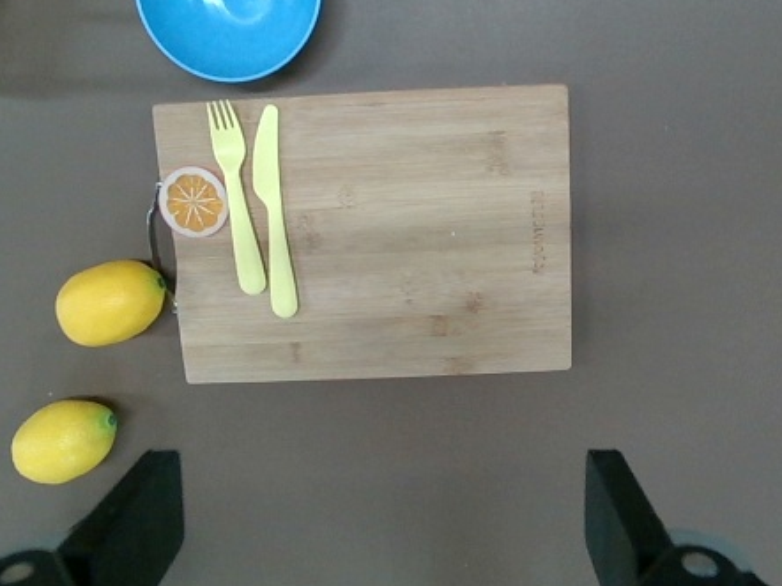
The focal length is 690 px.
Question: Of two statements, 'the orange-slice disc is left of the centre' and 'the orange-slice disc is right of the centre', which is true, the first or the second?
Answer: the first

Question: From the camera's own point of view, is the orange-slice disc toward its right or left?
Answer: left

